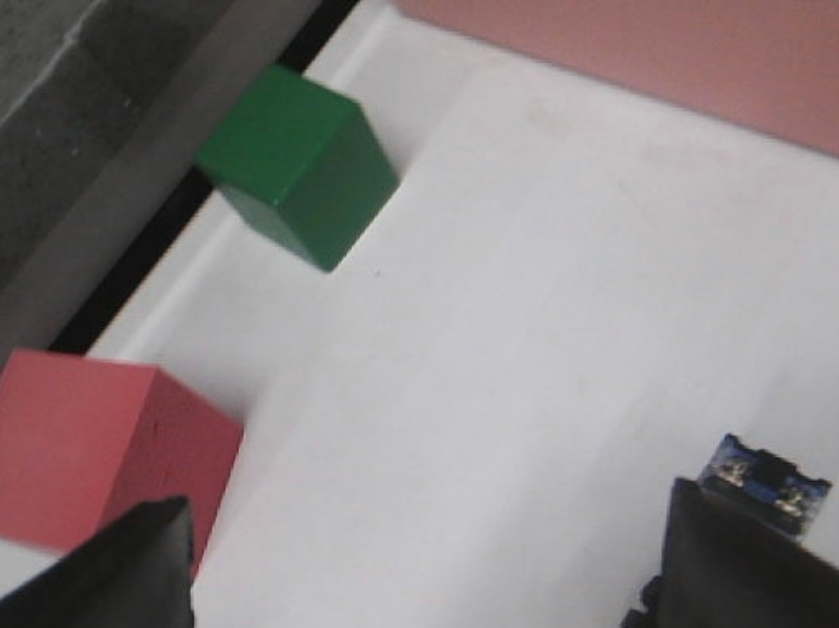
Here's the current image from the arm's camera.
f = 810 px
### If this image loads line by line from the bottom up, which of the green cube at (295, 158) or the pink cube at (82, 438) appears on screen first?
the pink cube

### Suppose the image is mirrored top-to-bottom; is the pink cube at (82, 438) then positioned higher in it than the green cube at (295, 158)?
yes

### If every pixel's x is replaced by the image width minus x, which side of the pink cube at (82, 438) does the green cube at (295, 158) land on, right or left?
left

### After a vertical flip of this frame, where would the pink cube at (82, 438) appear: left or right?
left

